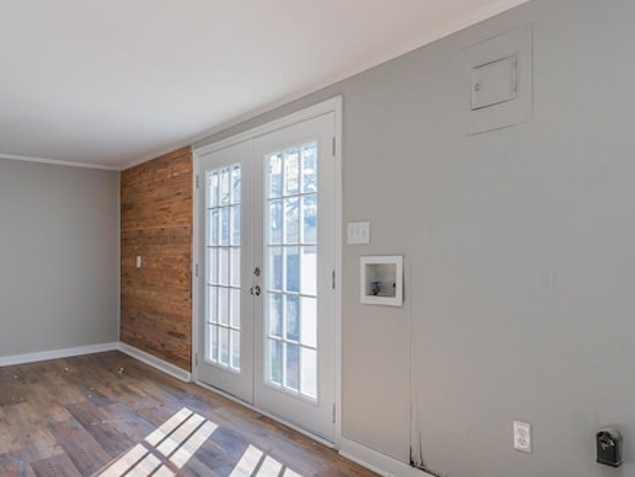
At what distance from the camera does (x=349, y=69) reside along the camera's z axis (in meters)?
2.76

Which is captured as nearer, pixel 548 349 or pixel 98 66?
pixel 548 349

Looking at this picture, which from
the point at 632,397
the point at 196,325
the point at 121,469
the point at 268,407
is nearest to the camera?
the point at 632,397

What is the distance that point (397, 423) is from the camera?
2.44 meters

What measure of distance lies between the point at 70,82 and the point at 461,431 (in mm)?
3068

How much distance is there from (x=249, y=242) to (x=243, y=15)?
6.13 ft

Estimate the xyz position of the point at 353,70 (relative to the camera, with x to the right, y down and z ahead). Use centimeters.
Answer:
(21, -99, 275)

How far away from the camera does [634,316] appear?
167 cm

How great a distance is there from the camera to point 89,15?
2.13 m

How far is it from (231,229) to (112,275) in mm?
2721

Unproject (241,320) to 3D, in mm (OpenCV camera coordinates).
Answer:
(-625, 681, 3728)

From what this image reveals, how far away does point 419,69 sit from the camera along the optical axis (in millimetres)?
2414

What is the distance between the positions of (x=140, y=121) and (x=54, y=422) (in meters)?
2.43

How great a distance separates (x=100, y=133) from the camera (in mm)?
4181

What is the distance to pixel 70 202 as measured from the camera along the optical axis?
5.51 metres

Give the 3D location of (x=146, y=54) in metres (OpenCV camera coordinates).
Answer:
(-0.95, -1.01, 2.55)

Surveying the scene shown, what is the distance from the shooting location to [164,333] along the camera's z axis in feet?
15.9

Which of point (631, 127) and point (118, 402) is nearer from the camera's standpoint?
point (631, 127)

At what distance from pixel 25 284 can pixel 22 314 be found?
0.35 meters

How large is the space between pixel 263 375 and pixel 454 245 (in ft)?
6.38

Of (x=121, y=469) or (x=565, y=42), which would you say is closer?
(x=565, y=42)

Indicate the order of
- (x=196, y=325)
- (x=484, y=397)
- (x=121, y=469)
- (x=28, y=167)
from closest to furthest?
(x=484, y=397) → (x=121, y=469) → (x=196, y=325) → (x=28, y=167)

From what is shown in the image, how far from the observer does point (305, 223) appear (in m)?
3.12
